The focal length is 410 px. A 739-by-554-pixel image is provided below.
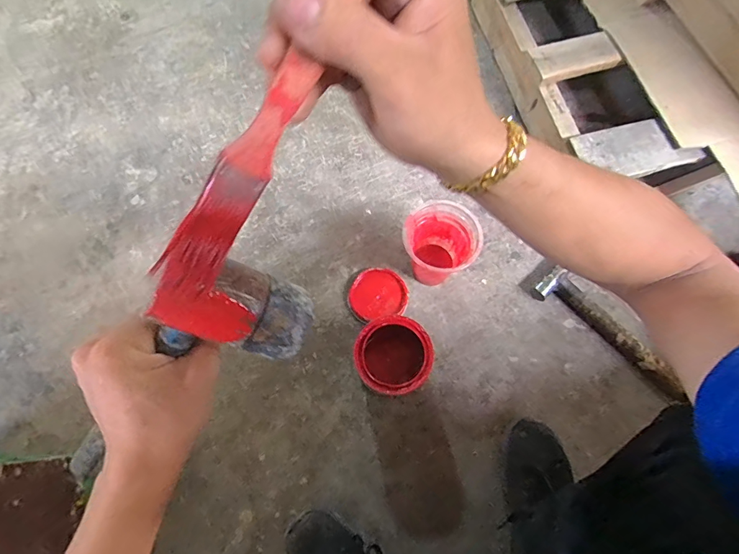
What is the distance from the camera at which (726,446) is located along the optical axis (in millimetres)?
226

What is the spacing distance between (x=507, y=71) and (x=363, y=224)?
43.8 cm

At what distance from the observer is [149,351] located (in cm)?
22.9

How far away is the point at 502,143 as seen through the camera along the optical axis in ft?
0.699

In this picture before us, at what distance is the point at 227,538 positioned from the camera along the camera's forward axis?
0.585 meters

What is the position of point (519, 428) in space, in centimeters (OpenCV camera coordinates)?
(21.9, 22.2, 59.4)

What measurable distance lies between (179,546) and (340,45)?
688 millimetres

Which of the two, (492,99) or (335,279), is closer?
(335,279)

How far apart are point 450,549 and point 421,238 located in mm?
467

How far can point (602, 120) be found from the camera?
0.794 meters

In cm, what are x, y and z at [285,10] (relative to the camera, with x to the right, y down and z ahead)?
(-3.1, -9.9, 15.1)

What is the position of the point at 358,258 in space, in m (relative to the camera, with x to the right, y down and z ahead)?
(-0.021, -0.034, 0.726)

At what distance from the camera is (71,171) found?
2.581ft

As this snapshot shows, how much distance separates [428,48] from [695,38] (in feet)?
2.755

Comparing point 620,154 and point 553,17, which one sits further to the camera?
point 553,17

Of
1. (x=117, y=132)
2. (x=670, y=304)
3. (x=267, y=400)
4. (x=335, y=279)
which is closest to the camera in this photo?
(x=670, y=304)

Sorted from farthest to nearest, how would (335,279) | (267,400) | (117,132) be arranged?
(117,132)
(335,279)
(267,400)

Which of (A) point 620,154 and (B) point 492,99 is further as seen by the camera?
(B) point 492,99

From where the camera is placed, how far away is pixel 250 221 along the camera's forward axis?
0.758 m

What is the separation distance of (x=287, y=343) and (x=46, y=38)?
1110 millimetres

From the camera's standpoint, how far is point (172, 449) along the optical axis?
0.235 meters

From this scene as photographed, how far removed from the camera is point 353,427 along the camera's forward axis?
63.3cm

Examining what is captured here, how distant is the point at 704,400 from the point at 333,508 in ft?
1.687
